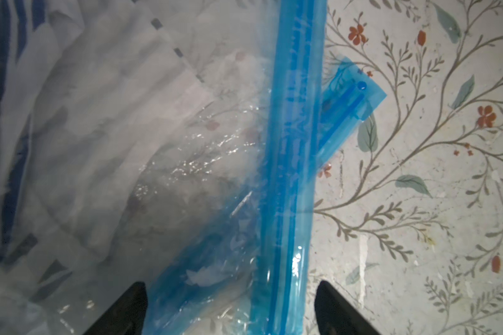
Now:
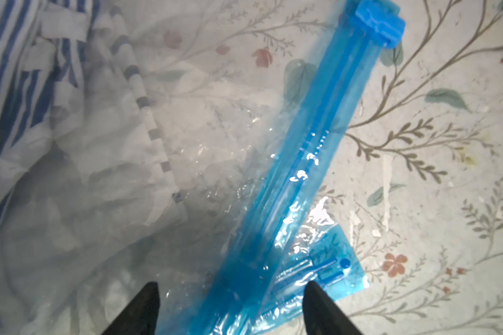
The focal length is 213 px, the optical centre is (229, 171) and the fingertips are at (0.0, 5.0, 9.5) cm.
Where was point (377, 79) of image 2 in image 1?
[355, 164]
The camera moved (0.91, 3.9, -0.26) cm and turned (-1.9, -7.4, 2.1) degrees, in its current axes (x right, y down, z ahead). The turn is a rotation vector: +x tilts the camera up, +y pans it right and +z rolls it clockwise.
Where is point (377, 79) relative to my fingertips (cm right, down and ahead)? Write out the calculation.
Match in image 1: (355, 164)
Lens distortion: small, but non-square pixels can throw off triangulation
Depth ≈ 12.6 cm
Right of the camera ≈ 8.8 cm
Down from the camera ≈ -5.1 cm
Offset = (right, down, depth) − fingertips = (8.8, -5.1, 12.6) − (0.0, 5.0, 9.5) = (8.8, -10.1, 3.1) cm
Would the fingertips close on that exact spot? no
